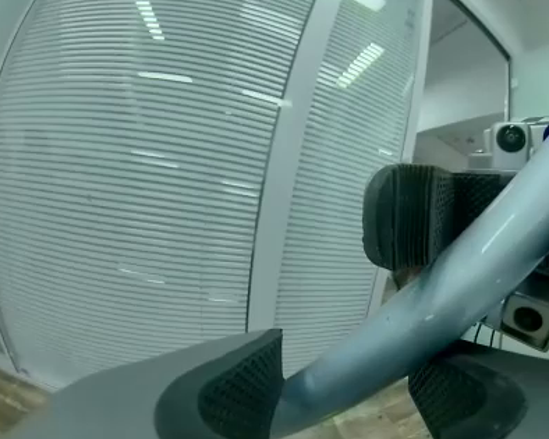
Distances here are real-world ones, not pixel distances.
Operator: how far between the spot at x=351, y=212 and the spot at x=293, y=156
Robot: It comes to 28.2 cm.
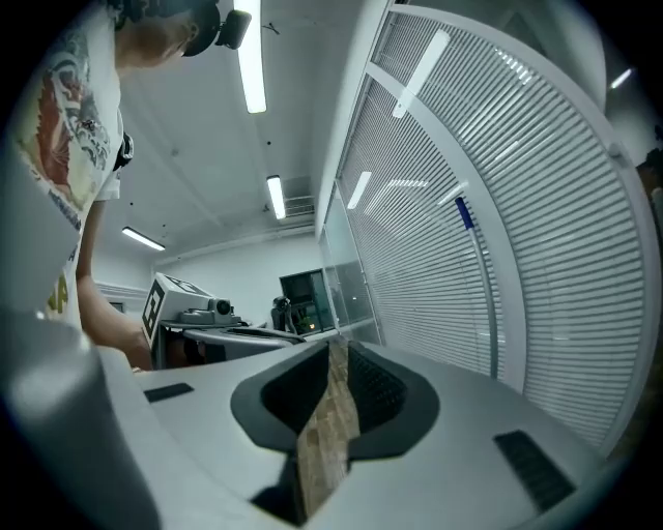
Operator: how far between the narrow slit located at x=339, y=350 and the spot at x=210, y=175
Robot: It comes to 419.3 cm.
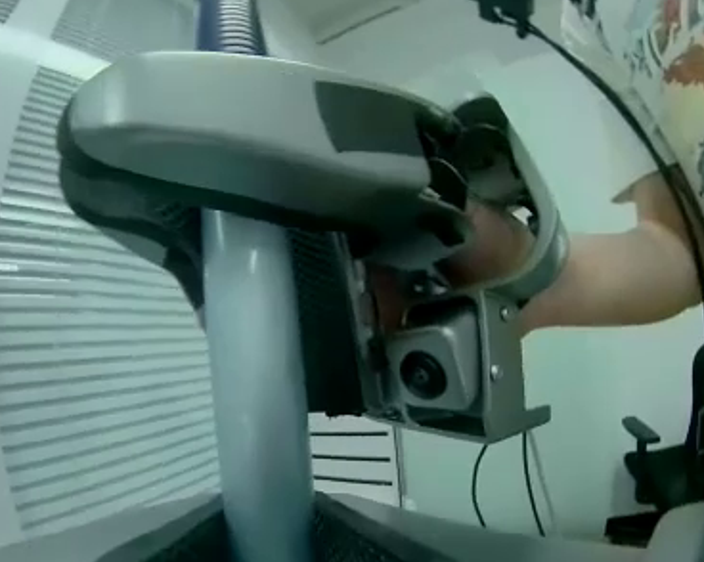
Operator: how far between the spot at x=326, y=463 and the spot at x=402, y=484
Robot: It comes to 95.2 cm.
